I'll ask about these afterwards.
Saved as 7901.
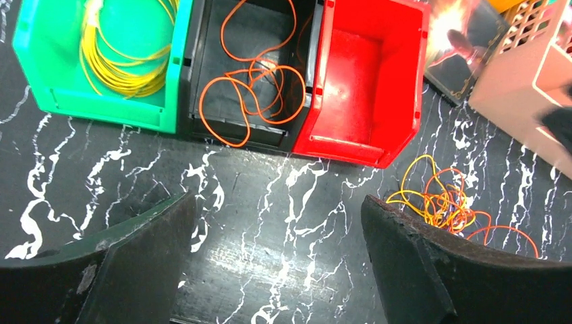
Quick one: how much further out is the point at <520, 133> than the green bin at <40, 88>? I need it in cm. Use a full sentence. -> The range offset of the point at <520, 133> beyond the green bin at <40, 88> is 17.1 cm.
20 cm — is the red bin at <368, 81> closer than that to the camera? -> no
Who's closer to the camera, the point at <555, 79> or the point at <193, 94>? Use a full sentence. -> Depth-wise, of the point at <555, 79> and the point at <193, 94>, the nearer is the point at <193, 94>.
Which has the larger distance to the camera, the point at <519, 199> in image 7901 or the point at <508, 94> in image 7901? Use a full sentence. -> Given the point at <519, 199> in image 7901 and the point at <508, 94> in image 7901, the farther one from the lens is the point at <519, 199> in image 7901.
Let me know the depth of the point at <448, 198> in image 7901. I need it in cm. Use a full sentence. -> The point at <448, 198> in image 7901 has a depth from the camera of 40.3 cm.
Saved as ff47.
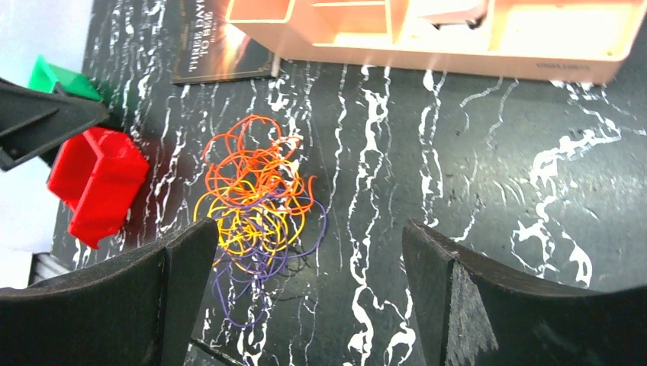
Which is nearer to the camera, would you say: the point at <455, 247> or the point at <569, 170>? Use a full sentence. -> Looking at the point at <455, 247> and the point at <569, 170>, the camera sits closer to the point at <455, 247>.
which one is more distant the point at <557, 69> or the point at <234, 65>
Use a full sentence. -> Given the point at <557, 69> and the point at <234, 65>, the farther one from the lens is the point at <234, 65>.
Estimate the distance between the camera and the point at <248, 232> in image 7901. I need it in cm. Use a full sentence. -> The estimated depth of the point at <248, 232> in image 7901 from the camera is 33.7 cm.
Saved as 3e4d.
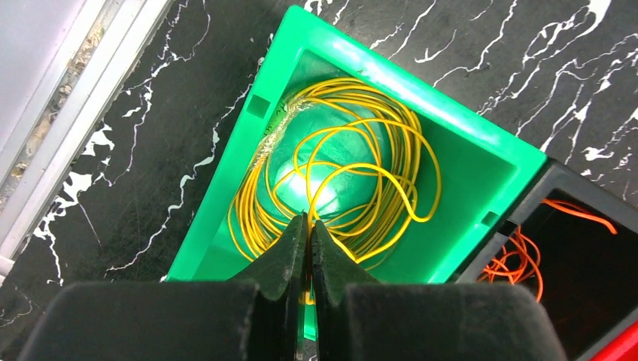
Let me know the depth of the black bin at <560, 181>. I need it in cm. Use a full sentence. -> Looking through the camera, the black bin at <560, 181> is about 13.7 cm away.
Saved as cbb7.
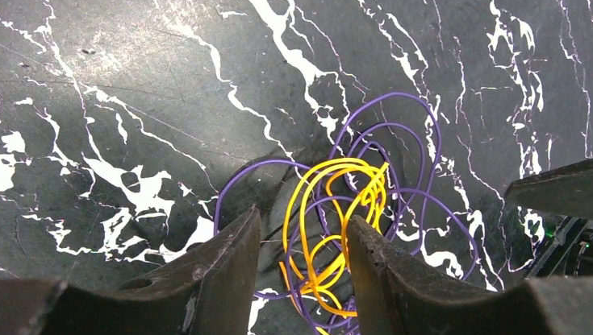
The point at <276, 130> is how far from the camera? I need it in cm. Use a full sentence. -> The distance from the camera to the point at <276, 130> is 17.8 cm.
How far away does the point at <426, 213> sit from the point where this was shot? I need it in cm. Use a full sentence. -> The point at <426, 213> has a depth from the camera of 23.9 cm.
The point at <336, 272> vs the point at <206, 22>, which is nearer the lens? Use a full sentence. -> Of the point at <336, 272> and the point at <206, 22>, the camera is closer to the point at <206, 22>.
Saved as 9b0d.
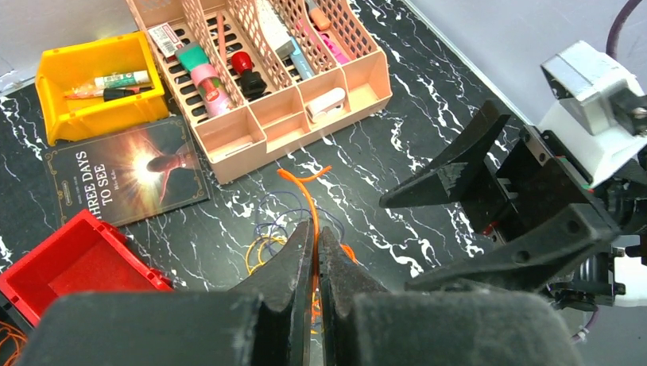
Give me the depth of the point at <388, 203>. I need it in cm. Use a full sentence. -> Seen from the camera, the point at <388, 203> lies at a depth of 29.9 cm.
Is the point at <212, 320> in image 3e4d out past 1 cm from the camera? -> yes
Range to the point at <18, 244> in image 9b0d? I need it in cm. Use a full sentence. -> The camera is separated from the point at <18, 244> in image 9b0d by 46.8 cm.
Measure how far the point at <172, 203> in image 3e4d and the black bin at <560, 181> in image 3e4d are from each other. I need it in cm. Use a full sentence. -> The estimated distance from the black bin at <560, 181> in image 3e4d to the point at <172, 203> in image 3e4d is 21.4 cm.
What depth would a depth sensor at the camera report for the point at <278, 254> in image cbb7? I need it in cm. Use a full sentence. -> Along the camera's viewing axis, the point at <278, 254> in image cbb7 is 18.8 cm out.
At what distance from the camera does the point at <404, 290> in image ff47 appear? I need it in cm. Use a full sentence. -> The camera sees the point at <404, 290> in image ff47 at a depth of 30.1 cm.
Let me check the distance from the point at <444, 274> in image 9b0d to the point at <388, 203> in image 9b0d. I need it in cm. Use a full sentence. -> Between the point at <444, 274> in image 9b0d and the point at <388, 203> in image 9b0d, the distance is 8.3 cm.
